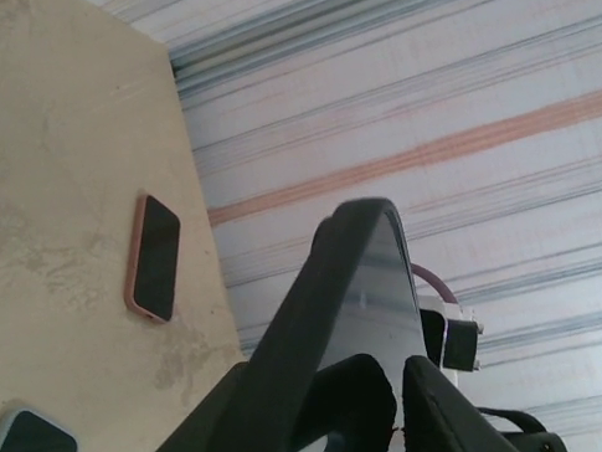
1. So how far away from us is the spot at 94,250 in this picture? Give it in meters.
Estimated at 0.502 meters.
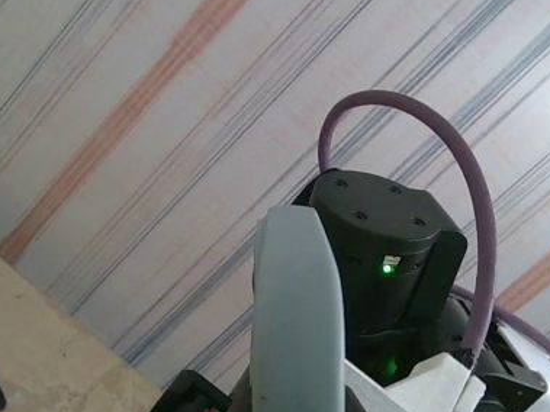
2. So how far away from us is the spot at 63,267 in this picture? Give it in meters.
Estimated at 0.772 meters.
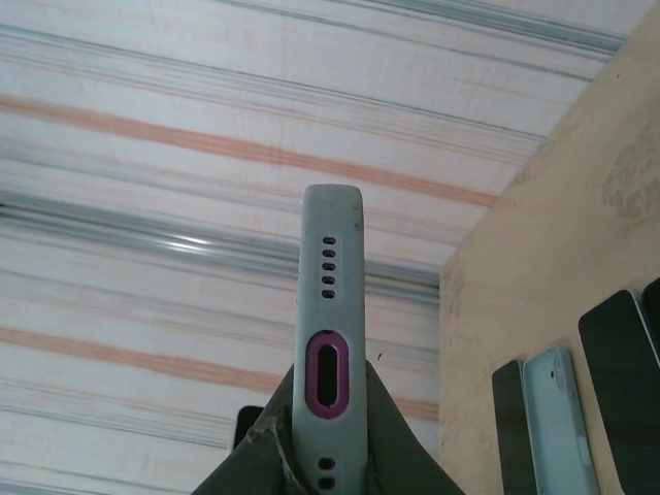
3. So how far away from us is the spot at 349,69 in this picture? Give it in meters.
Estimated at 0.482 meters.
